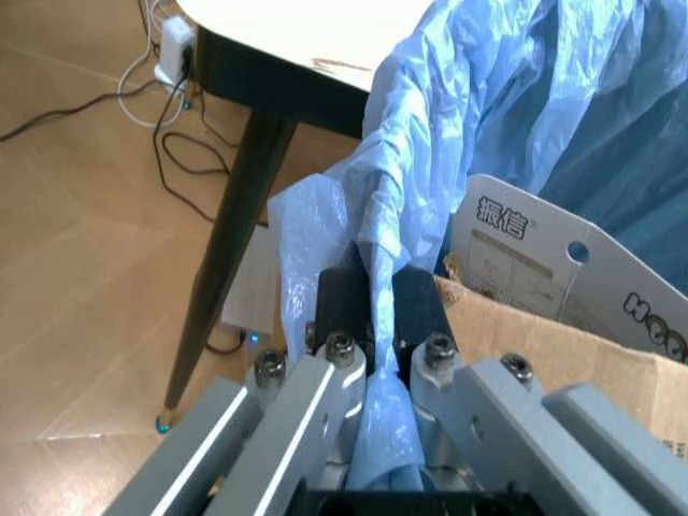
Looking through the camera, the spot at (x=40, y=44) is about 981 mm away.
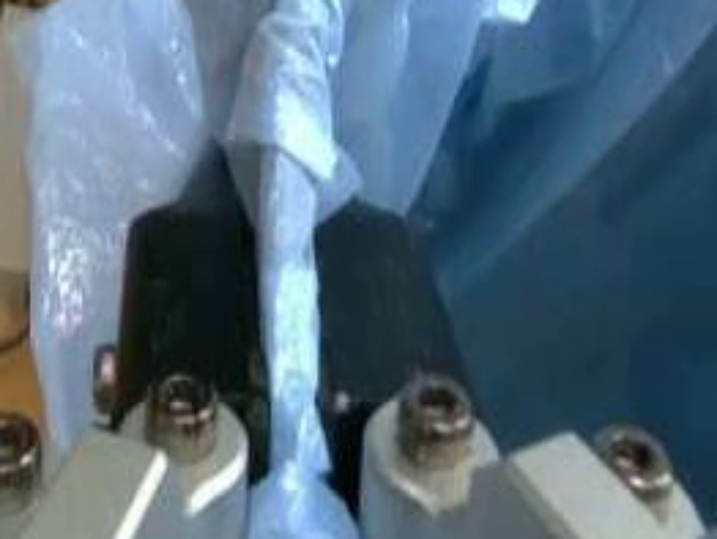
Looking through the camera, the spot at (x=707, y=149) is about 207 mm away.
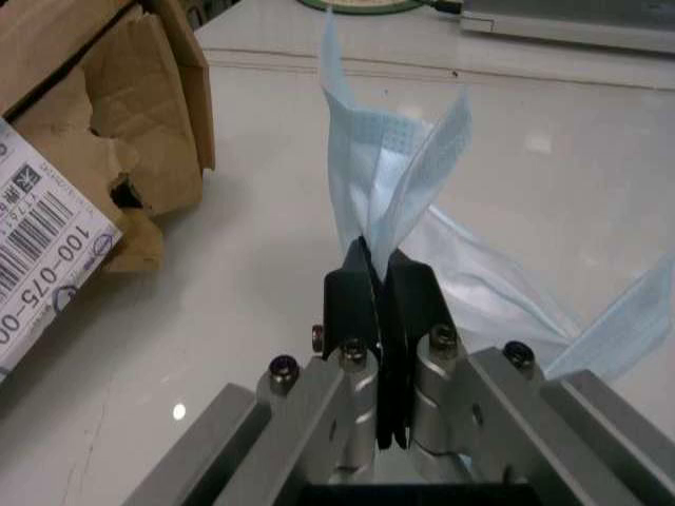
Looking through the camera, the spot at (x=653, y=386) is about 144 mm away.
